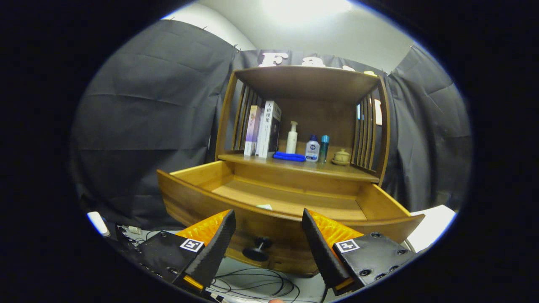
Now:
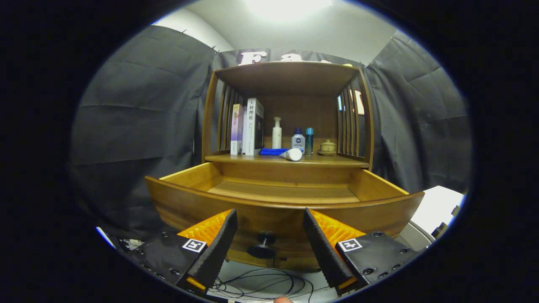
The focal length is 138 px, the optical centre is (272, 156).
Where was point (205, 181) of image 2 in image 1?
[215, 179]
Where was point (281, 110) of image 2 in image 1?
[298, 115]
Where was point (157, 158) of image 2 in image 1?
[171, 150]
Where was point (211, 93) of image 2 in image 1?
[229, 92]
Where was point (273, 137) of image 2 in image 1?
[288, 142]
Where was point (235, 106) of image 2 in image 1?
[252, 107]
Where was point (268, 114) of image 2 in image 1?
[285, 118]
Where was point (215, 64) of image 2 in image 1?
[236, 62]
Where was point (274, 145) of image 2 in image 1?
[288, 150]
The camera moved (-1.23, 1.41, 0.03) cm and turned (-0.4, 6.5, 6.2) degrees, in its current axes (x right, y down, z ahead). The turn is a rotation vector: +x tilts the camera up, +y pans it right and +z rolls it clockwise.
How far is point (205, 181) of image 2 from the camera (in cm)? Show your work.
Same point in image 1: (215, 179)
Lens distortion: too large to triangulate
Depth ≈ 39.8 cm
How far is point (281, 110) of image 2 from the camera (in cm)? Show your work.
Same point in image 1: (298, 115)
Lens distortion: too large to triangulate
Depth ≈ 72.6 cm
